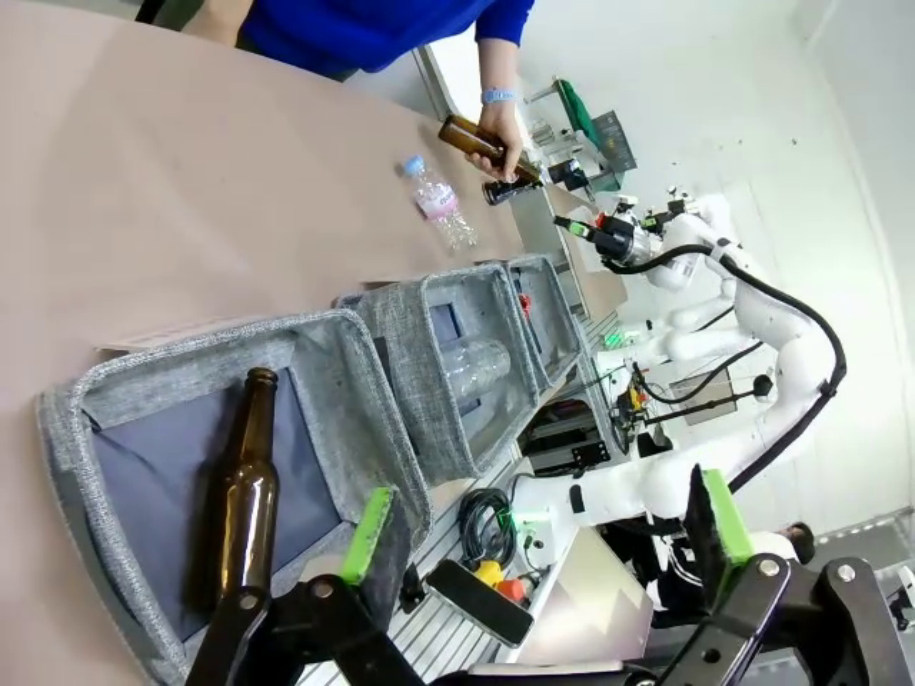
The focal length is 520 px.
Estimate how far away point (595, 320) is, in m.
2.06
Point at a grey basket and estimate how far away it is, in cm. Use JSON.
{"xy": [340, 443], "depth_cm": 48.1}
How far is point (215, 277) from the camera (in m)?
0.42
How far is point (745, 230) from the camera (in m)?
3.05
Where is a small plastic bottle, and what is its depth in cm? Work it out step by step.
Position in the image: (436, 199)
Edges: (423, 214), (453, 194)
Size in pixels = √((453 - 423)² + (214 - 194)²) = 36 px
Physical size ≈ 5.5 cm
Depth = focal length · physical size / size in pixels = 520 · 5.5 / 36 = 79.4 cm
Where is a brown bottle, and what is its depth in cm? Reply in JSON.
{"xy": [249, 472], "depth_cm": 34.7}
